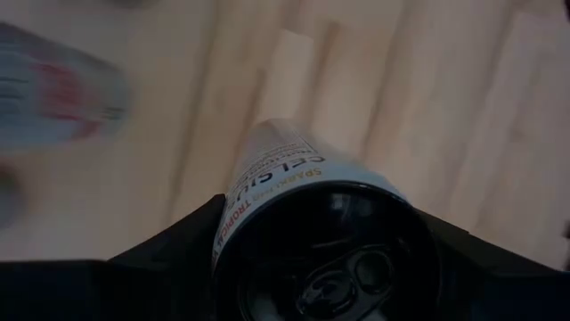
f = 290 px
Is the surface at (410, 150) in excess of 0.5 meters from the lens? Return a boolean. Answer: false
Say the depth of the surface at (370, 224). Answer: 7.0 centimeters
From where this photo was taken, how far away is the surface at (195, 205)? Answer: 36.5 centimeters
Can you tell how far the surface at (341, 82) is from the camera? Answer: 35.6 centimeters
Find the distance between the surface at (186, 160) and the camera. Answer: 35.6 centimeters
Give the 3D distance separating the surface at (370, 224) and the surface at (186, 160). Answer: 32.1 centimeters
